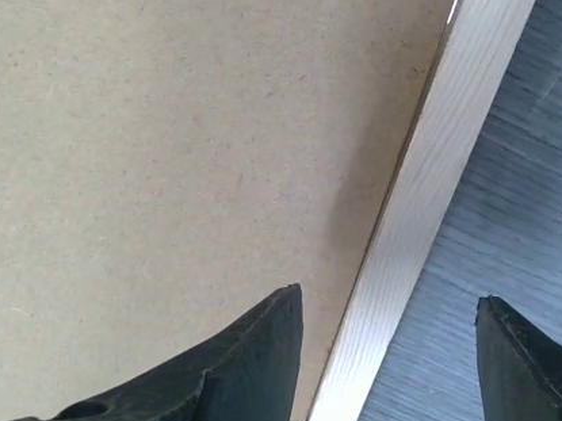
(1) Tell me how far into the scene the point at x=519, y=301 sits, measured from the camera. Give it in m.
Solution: The depth is 0.17 meters.
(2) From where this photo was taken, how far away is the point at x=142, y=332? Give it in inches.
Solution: I'd say 8 inches.
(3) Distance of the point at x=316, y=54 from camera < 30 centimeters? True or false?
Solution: True
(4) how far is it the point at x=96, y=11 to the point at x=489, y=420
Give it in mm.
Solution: Approximately 146 millimeters.
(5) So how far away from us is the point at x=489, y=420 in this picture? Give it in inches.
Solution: The camera is 5 inches from the point at x=489, y=420.
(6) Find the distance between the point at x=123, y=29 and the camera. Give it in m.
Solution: Somewhere near 0.17 meters.
